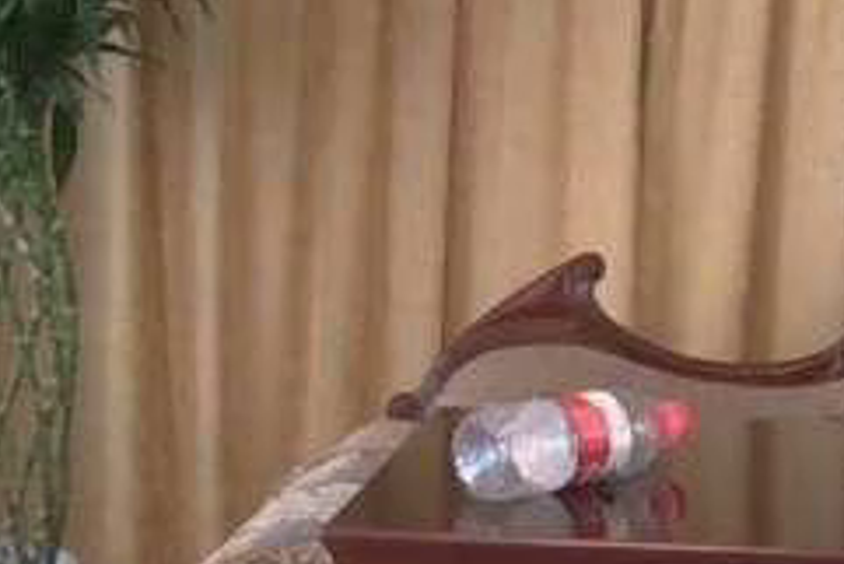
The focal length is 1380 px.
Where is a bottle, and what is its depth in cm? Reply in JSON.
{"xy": [544, 443], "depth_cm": 90.7}
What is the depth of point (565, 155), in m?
2.945
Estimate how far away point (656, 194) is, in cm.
294.7
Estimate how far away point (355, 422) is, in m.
2.972
